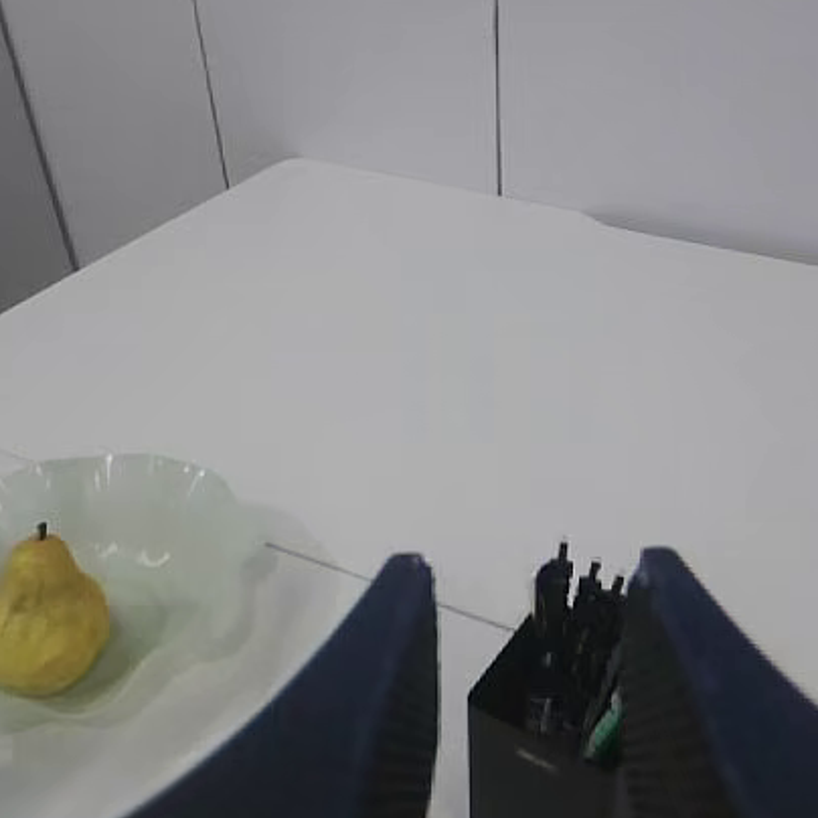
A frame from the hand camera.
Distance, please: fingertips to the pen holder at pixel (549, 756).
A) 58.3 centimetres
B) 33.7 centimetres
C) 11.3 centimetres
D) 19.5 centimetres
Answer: B
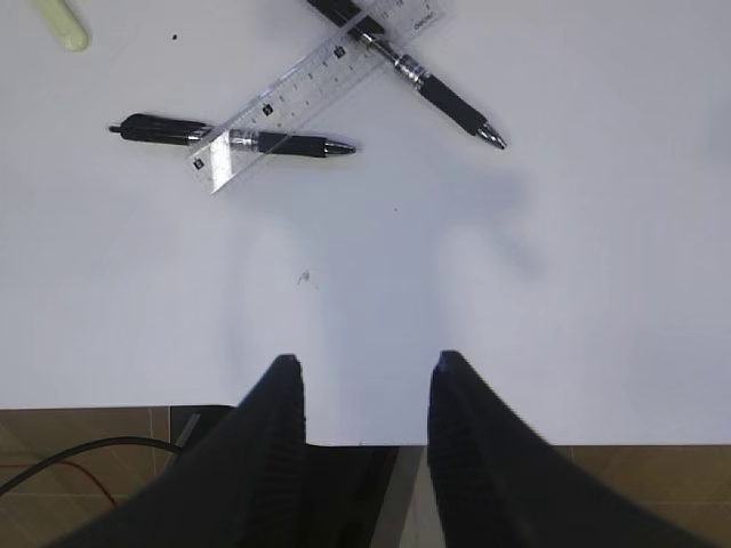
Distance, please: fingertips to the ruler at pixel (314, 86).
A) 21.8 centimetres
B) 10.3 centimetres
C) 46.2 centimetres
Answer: A
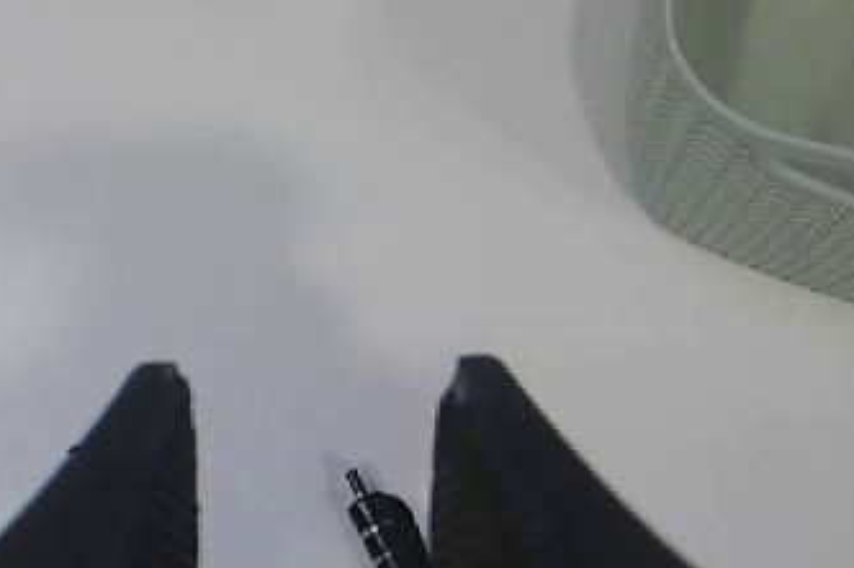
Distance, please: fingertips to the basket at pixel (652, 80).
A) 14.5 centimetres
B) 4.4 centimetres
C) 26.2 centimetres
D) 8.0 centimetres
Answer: C
